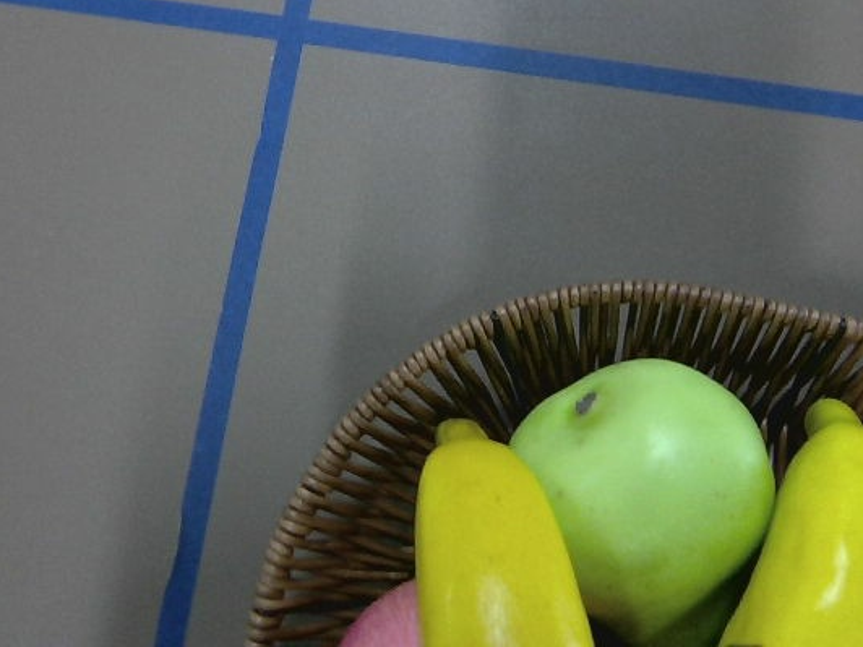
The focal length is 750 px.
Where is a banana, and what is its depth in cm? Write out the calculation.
Position in the image: (492, 561)
Edges: (416, 533), (560, 533)
Size in pixels = 560 − 416 = 144 px
True size ≈ 3.2 cm
Depth = focal length × true size ÷ size in pixels = 750 × 3.2 ÷ 144 = 16.7 cm
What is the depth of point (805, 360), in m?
0.228
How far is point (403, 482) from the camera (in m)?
0.233
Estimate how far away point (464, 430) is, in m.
0.208
